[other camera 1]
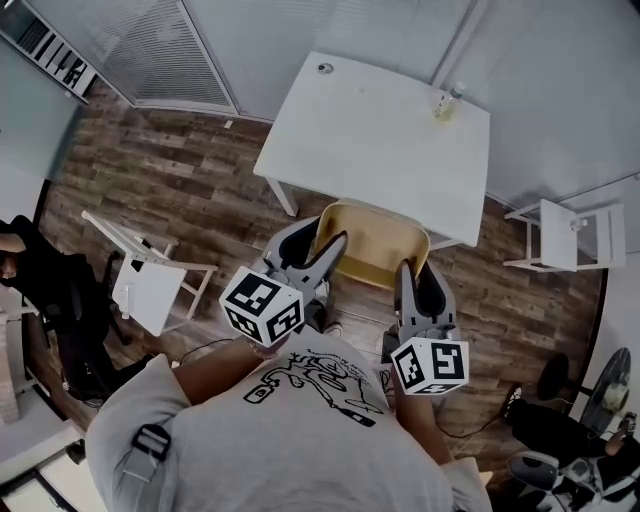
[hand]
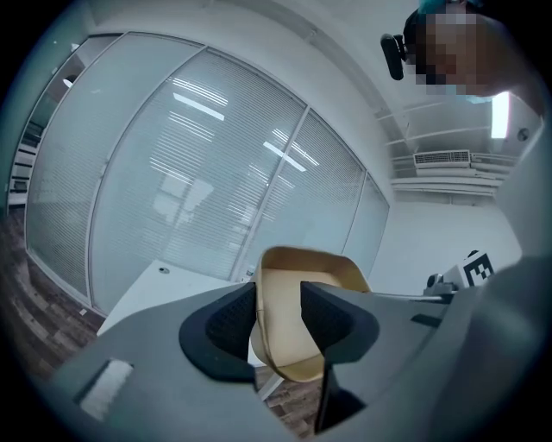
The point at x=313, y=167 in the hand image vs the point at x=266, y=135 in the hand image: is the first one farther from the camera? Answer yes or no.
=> Yes.
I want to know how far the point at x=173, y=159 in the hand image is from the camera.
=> 61.2cm.
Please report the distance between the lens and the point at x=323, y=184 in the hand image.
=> 113.5cm.
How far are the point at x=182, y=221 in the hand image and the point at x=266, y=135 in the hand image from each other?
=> 81.8cm.
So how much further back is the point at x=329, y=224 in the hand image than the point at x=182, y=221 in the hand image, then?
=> 51.7cm.
